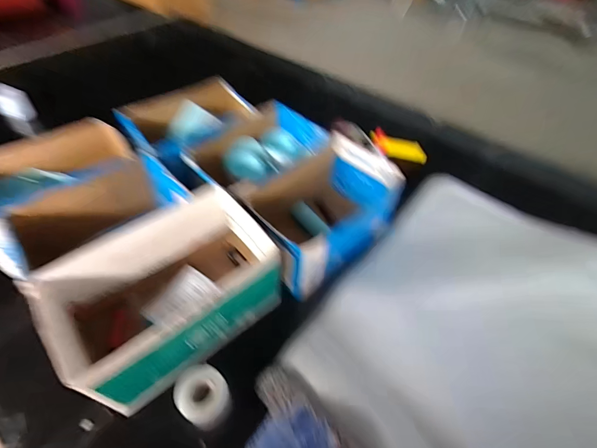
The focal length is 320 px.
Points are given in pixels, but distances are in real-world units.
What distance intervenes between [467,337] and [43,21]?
7.907 ft

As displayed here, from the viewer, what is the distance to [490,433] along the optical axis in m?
0.521

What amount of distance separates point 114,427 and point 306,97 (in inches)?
43.85

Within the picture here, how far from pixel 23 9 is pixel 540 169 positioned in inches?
97.36

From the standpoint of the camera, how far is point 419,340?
2.310ft

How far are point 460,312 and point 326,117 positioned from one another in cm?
77.8

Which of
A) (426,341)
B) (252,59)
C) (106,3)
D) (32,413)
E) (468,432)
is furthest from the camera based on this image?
(106,3)

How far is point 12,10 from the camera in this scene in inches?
61.66

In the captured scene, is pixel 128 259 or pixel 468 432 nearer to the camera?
pixel 128 259

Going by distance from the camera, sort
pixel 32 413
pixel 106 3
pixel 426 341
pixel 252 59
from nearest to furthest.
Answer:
pixel 32 413, pixel 426 341, pixel 252 59, pixel 106 3

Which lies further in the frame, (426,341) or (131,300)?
(426,341)

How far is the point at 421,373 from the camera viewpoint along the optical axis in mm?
646

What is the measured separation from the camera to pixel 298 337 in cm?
54.0

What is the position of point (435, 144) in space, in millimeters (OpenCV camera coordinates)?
(530, -309, 1225)

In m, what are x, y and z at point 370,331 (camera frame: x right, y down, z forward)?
(0.182, 0.269, 0.796)

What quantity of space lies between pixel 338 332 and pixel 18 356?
20.43 inches

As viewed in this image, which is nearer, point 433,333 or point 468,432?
point 468,432

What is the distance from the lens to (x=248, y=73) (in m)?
1.215

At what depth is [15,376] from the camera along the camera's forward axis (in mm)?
494

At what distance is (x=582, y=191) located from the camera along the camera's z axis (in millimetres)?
909

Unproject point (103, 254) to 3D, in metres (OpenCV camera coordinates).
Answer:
(-0.289, 0.046, 0.468)

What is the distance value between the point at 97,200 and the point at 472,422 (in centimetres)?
80.6

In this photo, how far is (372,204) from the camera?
2.271 ft
